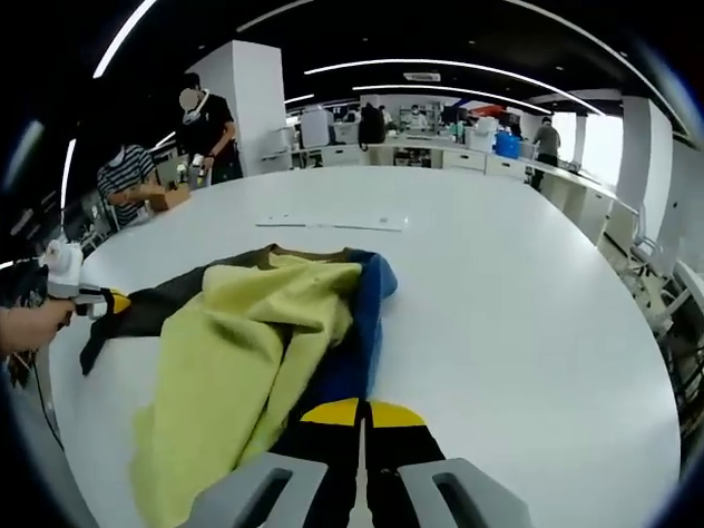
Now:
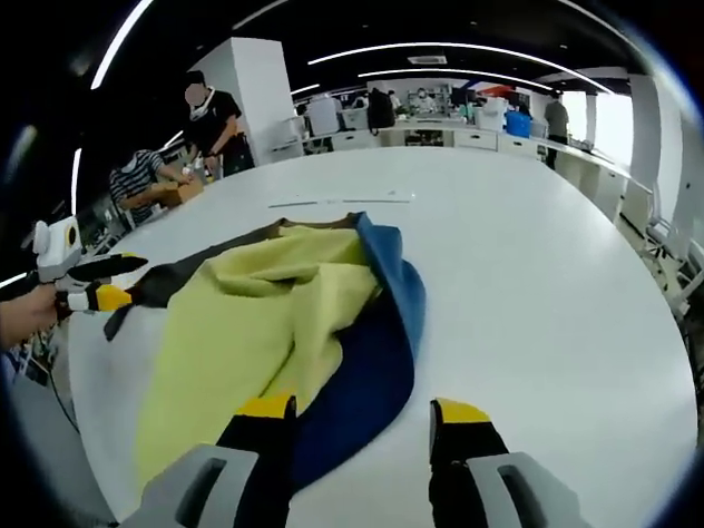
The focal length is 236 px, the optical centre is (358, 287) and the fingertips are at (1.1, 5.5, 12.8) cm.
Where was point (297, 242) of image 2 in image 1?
[292, 277]
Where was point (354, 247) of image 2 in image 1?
[349, 286]
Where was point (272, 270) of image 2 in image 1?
[264, 307]
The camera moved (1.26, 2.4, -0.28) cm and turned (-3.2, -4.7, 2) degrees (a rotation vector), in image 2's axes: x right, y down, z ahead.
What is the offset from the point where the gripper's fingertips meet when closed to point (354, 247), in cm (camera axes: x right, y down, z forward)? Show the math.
Same point in image 1: (349, 286)
Lens distortion: small
Without the rotation = (349, 286) rotated by (3.2, 4.7, -2) degrees = (368, 273)
Disparity in y = 273 − 247 = 26 px
Pixels from centre = 273 − 287 = -14 px
Depth = (focal length × move down − pixels from centre × move ahead) / disparity = (236 × 2.4 − (-14) × (-0.28)) / 26 = (566.4 − 3.92) / 26 = 562.48 / 26 = 21.6 cm
Right of the camera = (x − centre x) × depth / focal length = (354 − 358) × 21.6 / 236 = -0.4 cm
Down from the camera = (y − centre y) × depth / focal length = (247 − 287) × 21.6 / 236 = -3.7 cm
From the fingertips = (right, down, depth) − fingertips = (-0.4, -3.7, 21.6) − (1.1, 5.5, 12.8) = (-1.5, -9.2, 8.8) cm
Between the fingers? no
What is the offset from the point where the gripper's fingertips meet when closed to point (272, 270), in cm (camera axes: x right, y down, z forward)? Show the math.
Same point in image 1: (264, 307)
Lens distortion: too large to triangulate
Depth by eye ≈ 22.6 cm
Right of the camera ≈ -8.7 cm
Down from the camera ≈ -1.8 cm
From the fingertips = (right, down, depth) − fingertips = (-8.7, -1.8, 22.6) − (1.1, 5.5, 12.8) = (-9.8, -7.3, 9.8) cm
Between the fingers? no
